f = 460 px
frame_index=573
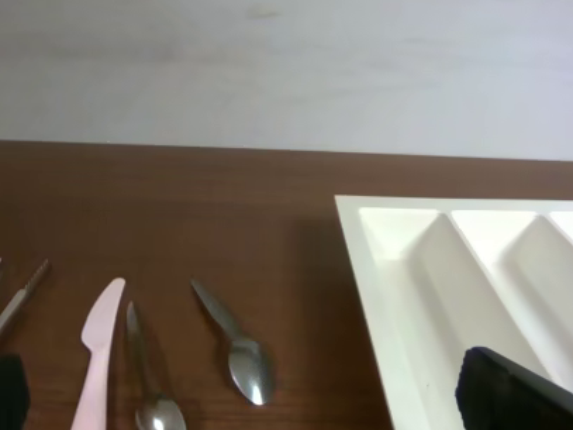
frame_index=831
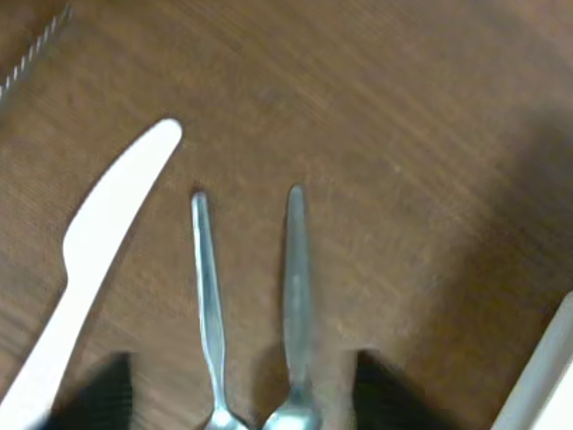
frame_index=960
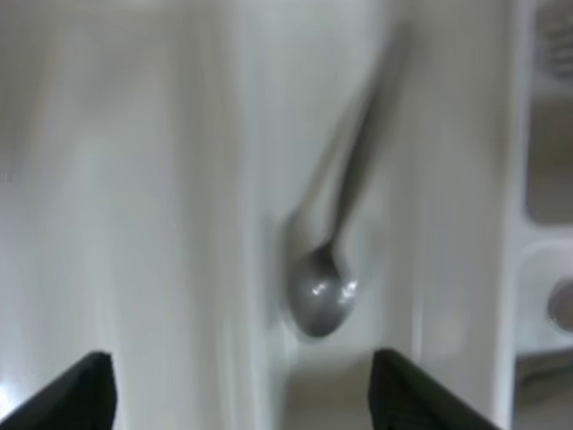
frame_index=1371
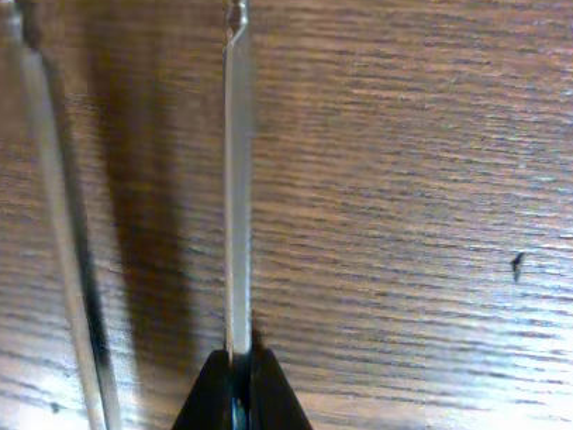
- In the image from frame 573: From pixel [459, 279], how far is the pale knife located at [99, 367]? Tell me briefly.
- 27.0 cm or so.
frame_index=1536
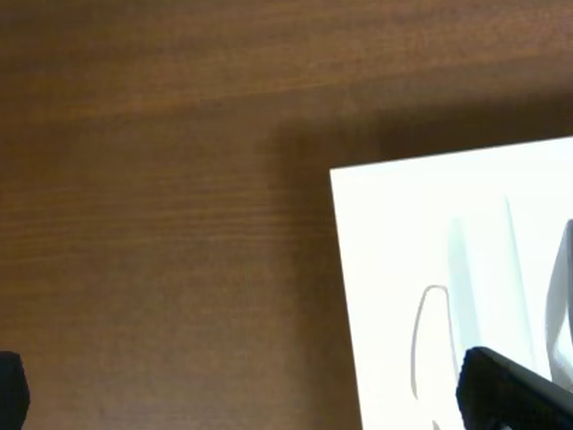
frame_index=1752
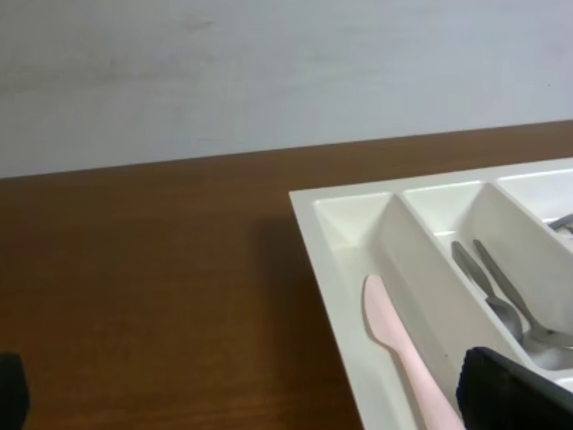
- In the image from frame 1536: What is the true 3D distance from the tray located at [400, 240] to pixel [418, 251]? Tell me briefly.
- Looks like 1.3 cm.
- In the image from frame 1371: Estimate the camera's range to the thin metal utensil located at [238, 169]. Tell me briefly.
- Close to 9.0 cm.
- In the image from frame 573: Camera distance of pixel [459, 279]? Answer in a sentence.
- I'd say 36.3 cm.
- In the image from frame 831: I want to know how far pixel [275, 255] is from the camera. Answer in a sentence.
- That's 21.5 cm.
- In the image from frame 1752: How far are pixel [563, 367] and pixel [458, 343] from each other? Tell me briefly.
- Just about 6.4 cm.
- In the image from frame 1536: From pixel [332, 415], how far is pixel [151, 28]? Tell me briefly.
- Best guess: 30.1 cm.
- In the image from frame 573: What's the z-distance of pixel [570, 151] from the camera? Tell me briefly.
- Roughly 62.6 cm from the viewpoint.
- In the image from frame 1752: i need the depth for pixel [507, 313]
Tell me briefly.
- 32.8 cm, roughly.
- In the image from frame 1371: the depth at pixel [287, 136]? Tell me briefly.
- 9.0 cm, roughly.
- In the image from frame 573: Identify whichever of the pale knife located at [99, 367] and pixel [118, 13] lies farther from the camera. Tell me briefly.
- Probably pixel [118, 13].
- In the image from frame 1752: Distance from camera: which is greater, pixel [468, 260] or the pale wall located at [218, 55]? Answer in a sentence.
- I'd go with the pale wall located at [218, 55].
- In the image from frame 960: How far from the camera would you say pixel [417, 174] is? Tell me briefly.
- 19.0 cm.
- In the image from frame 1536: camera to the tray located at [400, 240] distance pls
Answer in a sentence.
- It's about 30.2 cm away.
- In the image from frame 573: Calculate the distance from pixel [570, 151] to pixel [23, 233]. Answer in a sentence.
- They're about 66.5 cm apart.
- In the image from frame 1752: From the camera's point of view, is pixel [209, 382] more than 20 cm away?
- Yes
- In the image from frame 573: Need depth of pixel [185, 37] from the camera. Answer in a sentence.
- The camera is 54.4 cm from pixel [185, 37].
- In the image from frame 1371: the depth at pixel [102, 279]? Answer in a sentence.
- That's 9.7 cm.
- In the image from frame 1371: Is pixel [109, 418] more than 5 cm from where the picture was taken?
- Yes
